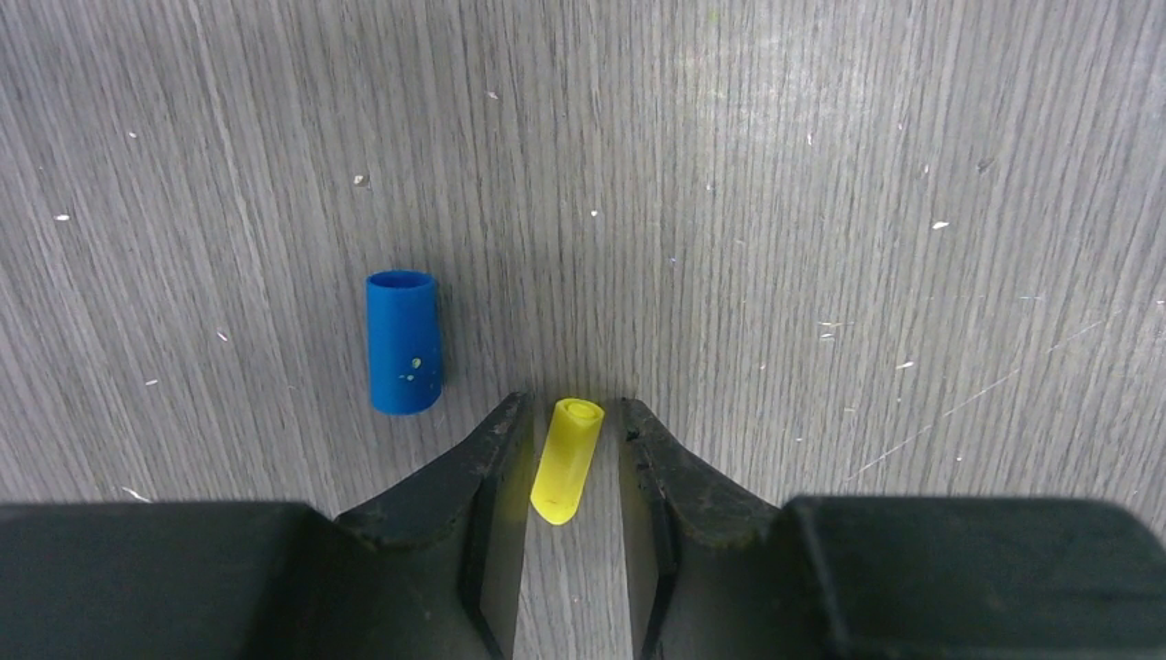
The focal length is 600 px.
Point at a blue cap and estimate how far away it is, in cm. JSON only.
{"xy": [399, 289], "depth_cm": 12.7}
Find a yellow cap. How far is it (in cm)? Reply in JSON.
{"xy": [576, 420], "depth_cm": 14.5}
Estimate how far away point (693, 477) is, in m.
0.090
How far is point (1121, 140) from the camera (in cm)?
12.6
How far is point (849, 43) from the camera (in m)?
0.120
